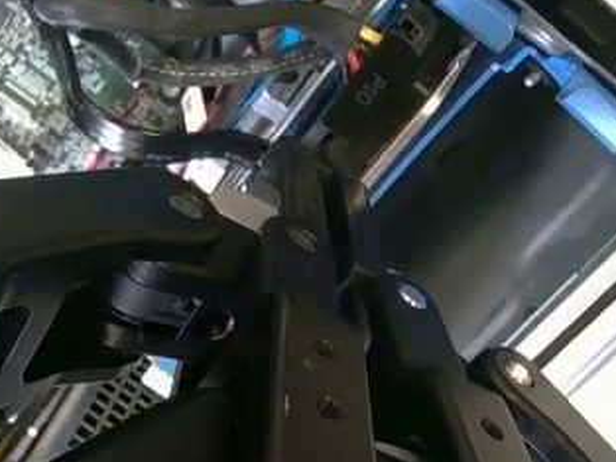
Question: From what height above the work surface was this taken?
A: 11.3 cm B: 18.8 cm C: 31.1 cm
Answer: C

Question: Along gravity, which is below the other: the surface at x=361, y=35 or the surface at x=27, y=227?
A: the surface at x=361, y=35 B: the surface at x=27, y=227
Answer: A

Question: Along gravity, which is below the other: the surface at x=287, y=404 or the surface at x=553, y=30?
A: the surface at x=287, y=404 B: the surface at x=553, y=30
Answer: B

